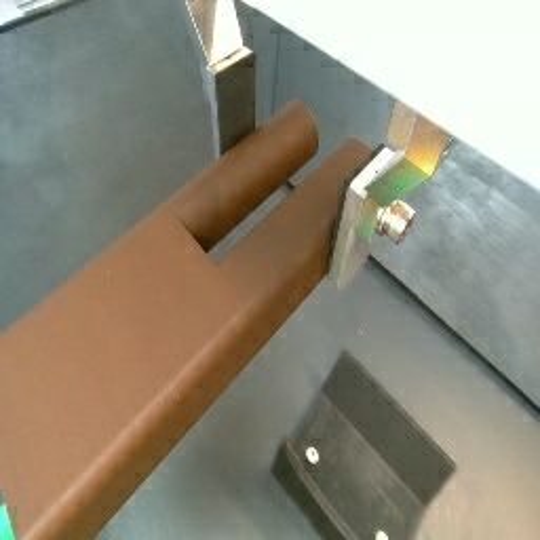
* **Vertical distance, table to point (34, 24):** 0.162 m
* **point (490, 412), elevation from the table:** 0.000 m
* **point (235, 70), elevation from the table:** 0.245 m
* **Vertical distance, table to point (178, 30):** 0.130 m
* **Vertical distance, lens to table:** 0.324 m
